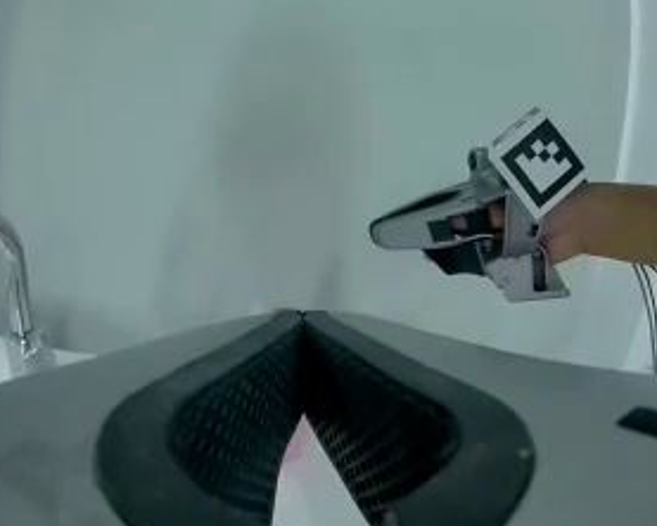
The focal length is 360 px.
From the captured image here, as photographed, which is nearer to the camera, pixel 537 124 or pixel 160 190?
pixel 537 124

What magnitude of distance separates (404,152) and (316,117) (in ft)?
0.602

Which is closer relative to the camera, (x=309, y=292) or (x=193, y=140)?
(x=193, y=140)

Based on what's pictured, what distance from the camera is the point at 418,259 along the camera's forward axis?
73.7cm

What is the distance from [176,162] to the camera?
20.69 inches

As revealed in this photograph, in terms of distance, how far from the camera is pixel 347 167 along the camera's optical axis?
61.5 cm

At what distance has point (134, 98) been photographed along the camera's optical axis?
1.520ft

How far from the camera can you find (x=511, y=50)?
63.2 cm

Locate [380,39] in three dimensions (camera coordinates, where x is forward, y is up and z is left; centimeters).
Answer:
(54.1, 38.4, -10.2)

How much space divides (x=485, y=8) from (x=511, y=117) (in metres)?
0.239

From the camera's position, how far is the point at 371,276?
71.7 cm

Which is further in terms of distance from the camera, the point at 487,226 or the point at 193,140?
the point at 193,140

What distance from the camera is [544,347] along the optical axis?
101.7 cm

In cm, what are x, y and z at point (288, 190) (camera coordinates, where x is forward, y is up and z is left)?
(60.0, 12.1, 6.8)

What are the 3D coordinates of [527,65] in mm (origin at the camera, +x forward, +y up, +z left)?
(658, 402, -456)

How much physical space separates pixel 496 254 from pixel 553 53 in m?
0.698

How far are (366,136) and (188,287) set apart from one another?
0.414 metres

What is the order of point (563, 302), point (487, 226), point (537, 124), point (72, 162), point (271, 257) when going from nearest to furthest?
point (537, 124)
point (487, 226)
point (72, 162)
point (271, 257)
point (563, 302)

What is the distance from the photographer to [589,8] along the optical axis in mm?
664

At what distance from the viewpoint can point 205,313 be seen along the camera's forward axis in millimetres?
647

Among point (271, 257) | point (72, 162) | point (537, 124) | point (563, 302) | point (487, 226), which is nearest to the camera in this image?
point (537, 124)

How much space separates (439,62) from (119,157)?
1.978 feet

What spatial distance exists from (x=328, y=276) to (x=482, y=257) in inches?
15.25
